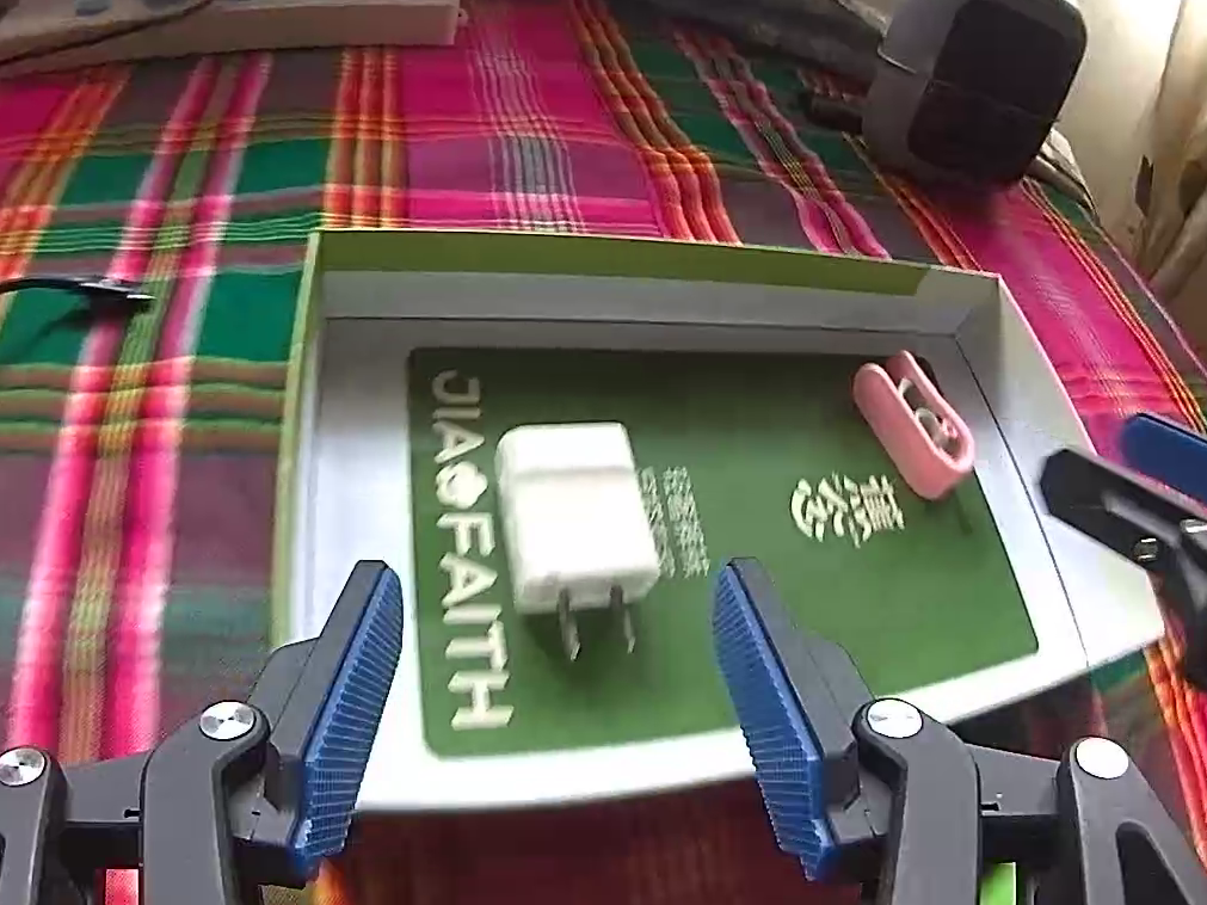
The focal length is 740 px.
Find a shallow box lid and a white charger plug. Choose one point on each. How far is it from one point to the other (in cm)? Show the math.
Shallow box lid: pixel (973, 301), depth ≈ 25.1 cm
White charger plug: pixel (573, 522), depth ≈ 16.8 cm
Difference across the image ≈ 17.1 cm
Depth difference = 25.1 − 16.8 = 8.3 cm
Straight-line distance = √(difference across the image² + depth difference²) = √(17.1² + 8.3²) = 19.0 cm
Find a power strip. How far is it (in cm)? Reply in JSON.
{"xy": [233, 8], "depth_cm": 30.7}
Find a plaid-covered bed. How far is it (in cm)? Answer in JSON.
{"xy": [78, 414], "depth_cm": 18.2}
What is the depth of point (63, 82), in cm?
28.8
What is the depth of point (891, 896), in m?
0.05
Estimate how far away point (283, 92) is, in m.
0.30
